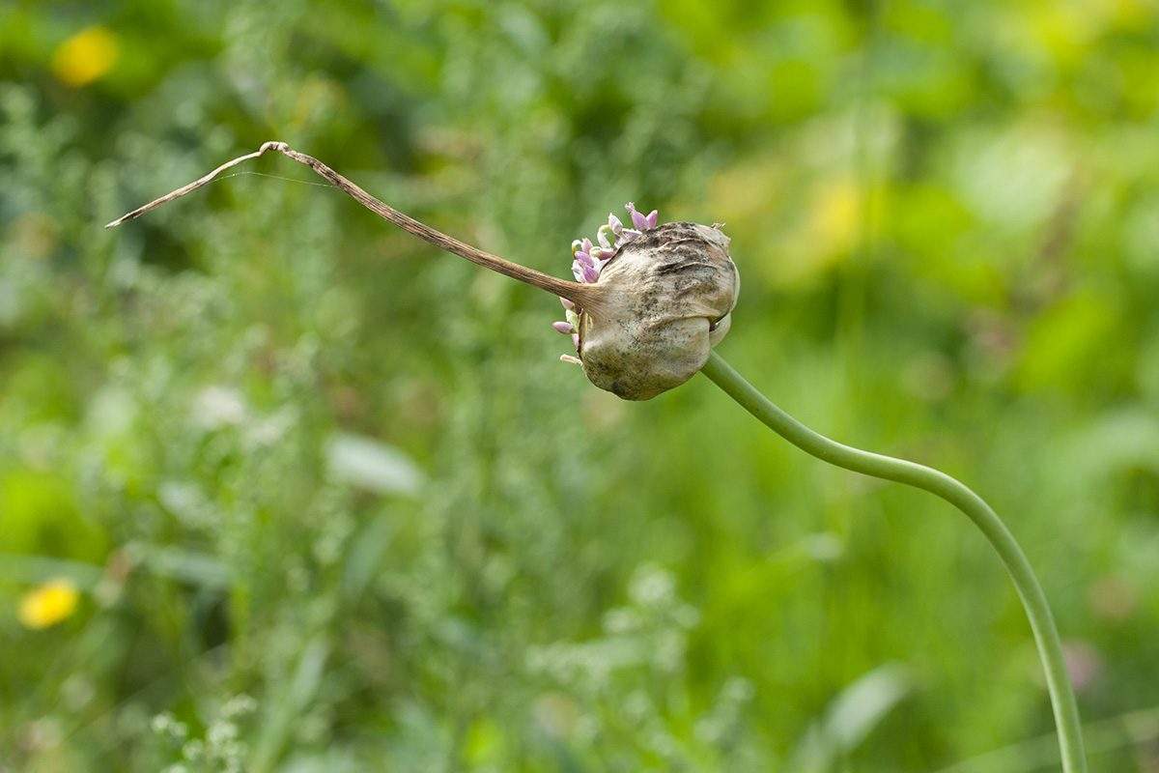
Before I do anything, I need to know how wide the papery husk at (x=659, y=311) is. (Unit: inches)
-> 0.8 inches
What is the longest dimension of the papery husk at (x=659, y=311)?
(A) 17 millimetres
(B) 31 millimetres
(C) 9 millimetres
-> (B)
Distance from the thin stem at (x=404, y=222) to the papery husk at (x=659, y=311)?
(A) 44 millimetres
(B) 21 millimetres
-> (A)
